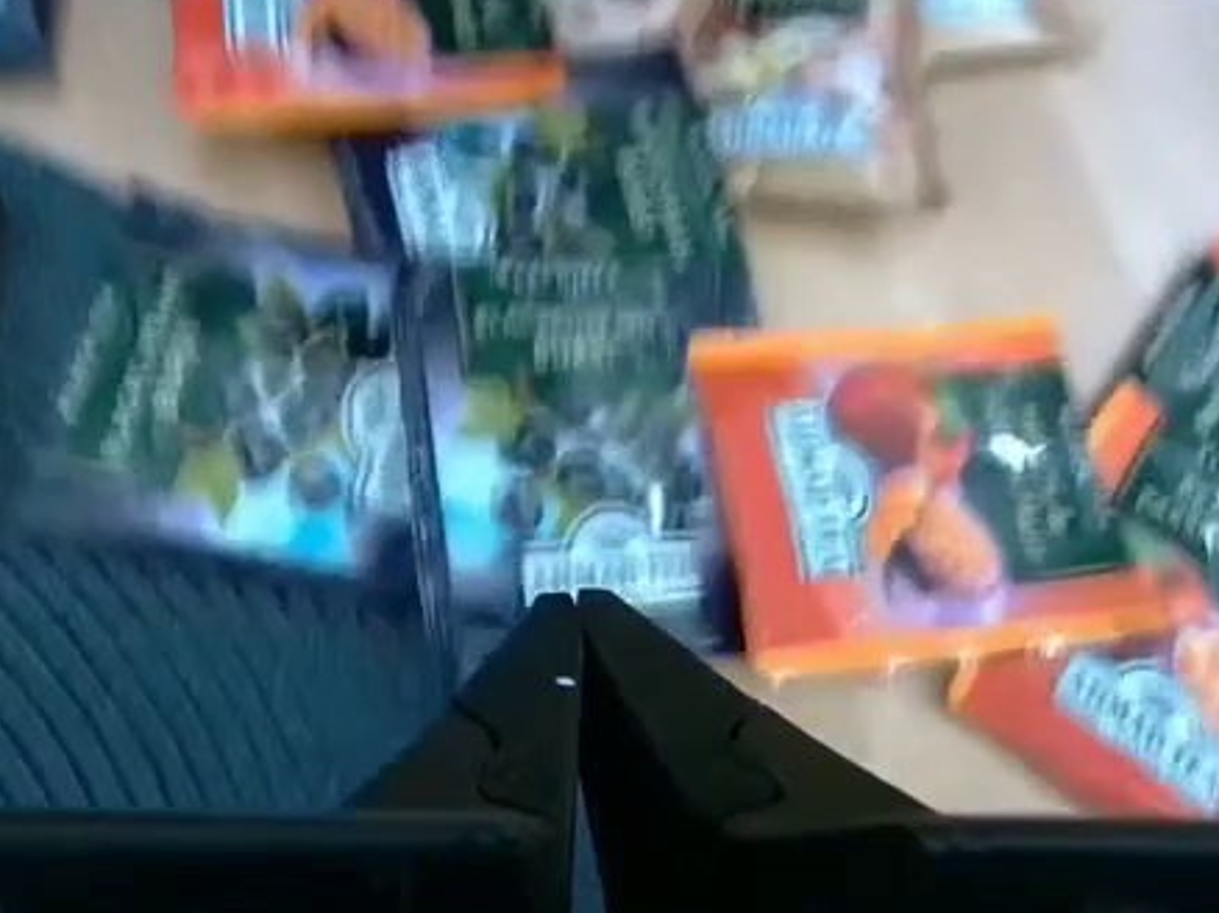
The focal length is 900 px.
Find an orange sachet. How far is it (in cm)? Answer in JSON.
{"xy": [925, 535], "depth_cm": 16.2}
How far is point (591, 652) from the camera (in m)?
0.086
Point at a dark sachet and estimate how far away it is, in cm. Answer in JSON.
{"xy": [226, 449], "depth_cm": 15.4}
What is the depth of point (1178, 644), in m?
0.161
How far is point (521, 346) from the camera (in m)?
0.161
